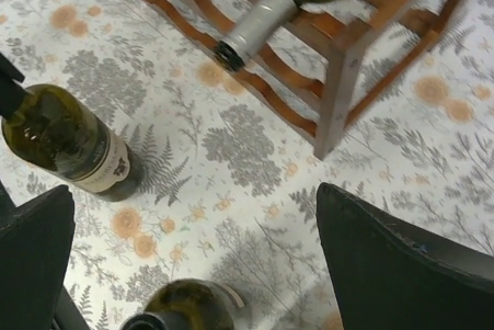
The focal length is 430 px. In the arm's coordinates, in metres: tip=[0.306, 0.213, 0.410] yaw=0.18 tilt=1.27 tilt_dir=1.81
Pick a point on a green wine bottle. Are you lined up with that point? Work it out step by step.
Green wine bottle: pixel (192, 321)
Where the gripper would land if lowered vertically: (262, 282)
Offset right in the picture ≈ -0.039 m
Offset up in the picture ≈ -0.042 m
Picture right, in the arm's axes = (cos(yaw), sin(yaw)) = (cos(0.18), sin(0.18)) = (0.984, 0.179)
Picture up, in the arm's axes = (-sin(yaw), cos(yaw)) = (-0.179, 0.984)
Move = offset right × picture right + offset up × picture up = -0.039 × (0.984, 0.179) + (-0.042) × (-0.179, 0.984) = (-0.031, -0.048) m
New position = tip + move = (0.306, 0.213) + (-0.031, -0.048) = (0.275, 0.165) m
Length of the move = √((-0.031)² + (-0.048)²) = 0.057 m
Lined up (within 0.02 m)? 0.057 ≥ 0.02, so no
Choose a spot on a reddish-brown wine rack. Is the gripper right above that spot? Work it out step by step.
Reddish-brown wine rack: pixel (339, 87)
Where the gripper would land if lowered vertically: (262, 282)
Offset right in the picture ≈ 0.083 m
Offset up in the picture ≈ 0.133 m
Picture right, in the arm's axes = (cos(yaw), sin(yaw)) = (cos(0.18), sin(0.18)) = (0.984, 0.179)
Picture up, in the arm's axes = (-sin(yaw), cos(yaw)) = (-0.179, 0.984)
Move = offset right × picture right + offset up × picture up = 0.083 × (0.984, 0.179) + 0.133 × (-0.179, 0.984) = (0.058, 0.146) m
New position = tip + move = (0.306, 0.213) + (0.058, 0.146) = (0.364, 0.359) m
Length of the move = √(0.058² + 0.146²) = 0.157 m
Lined up (within 0.02 m)? 0.157 ≥ 0.02, so no
